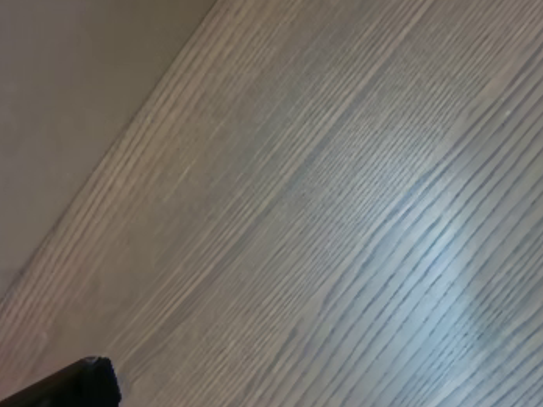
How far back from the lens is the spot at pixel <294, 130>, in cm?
43.9 cm.
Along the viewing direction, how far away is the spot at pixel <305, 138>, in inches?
17.1 in.
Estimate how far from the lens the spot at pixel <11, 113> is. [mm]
425 mm.
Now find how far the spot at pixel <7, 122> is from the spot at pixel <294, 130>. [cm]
22.4 cm.
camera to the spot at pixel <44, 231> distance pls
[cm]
54.5 cm.
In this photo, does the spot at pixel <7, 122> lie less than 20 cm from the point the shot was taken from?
No.
